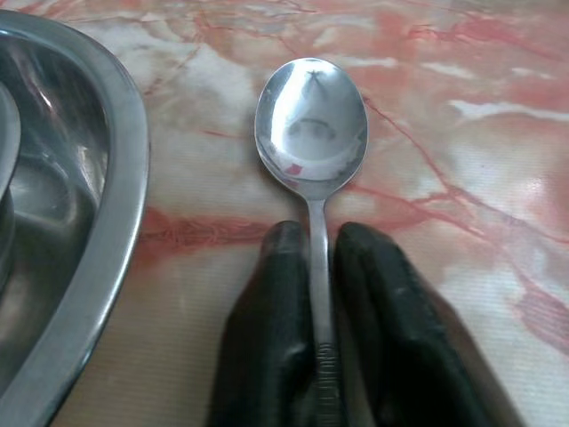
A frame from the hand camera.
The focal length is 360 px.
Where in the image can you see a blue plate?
no blue plate in this image

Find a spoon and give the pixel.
[310, 124]

